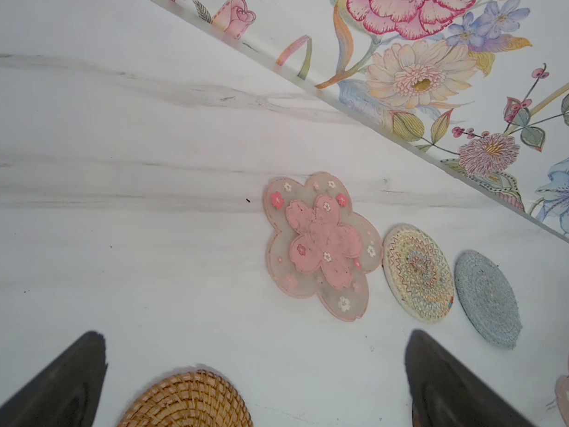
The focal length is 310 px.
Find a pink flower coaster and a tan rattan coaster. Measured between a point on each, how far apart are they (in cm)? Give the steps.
Pink flower coaster: at (323, 253), depth ≈ 33.1 cm
Tan rattan coaster: at (187, 418), depth ≈ 22.1 cm
Gap across the image ≈ 14.6 cm
Depth gap = 33.1 - 22.1 = 11.0 cm
Straight-line distance = sqrt(gap across the image^2 + depth gap^2) = sqrt(14.6^2 + 11.0^2) = 18.3 cm
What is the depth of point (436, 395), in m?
0.08
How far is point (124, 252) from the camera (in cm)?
25.6
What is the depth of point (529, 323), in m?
0.41
